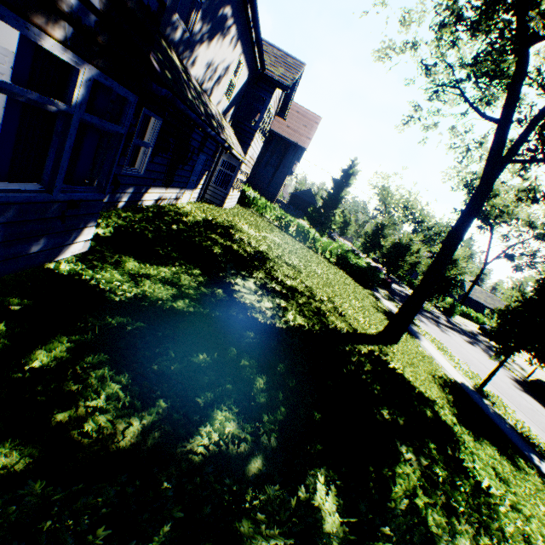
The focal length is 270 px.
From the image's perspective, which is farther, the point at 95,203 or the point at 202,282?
the point at 202,282

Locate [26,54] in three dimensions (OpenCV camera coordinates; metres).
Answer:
(-2.53, -2.25, 2.81)

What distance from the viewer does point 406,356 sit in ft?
37.0

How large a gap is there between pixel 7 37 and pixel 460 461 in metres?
16.6

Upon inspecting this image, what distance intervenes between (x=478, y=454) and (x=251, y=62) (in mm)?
15643

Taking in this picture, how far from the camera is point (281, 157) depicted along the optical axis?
26234mm

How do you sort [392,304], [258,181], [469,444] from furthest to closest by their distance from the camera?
[258,181], [392,304], [469,444]

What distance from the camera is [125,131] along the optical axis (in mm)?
4059

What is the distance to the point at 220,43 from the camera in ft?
26.9

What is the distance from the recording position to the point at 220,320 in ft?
16.1

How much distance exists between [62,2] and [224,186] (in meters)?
12.9

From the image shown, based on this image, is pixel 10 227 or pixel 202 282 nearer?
pixel 10 227

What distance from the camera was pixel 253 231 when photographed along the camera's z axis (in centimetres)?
1532

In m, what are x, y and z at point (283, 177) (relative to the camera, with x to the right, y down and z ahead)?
(1.13, -9.32, 26.73)

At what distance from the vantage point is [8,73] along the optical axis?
336 inches

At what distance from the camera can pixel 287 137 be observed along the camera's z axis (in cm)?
2558

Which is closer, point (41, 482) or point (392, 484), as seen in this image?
point (41, 482)

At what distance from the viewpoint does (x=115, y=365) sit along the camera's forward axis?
3014 mm

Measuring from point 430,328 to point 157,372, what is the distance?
79.3 feet

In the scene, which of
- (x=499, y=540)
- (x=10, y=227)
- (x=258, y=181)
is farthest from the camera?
(x=258, y=181)

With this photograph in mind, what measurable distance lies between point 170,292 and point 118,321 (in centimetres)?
126

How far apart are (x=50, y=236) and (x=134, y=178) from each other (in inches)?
163

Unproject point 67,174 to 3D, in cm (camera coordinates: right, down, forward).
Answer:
(-295, -142, 392)
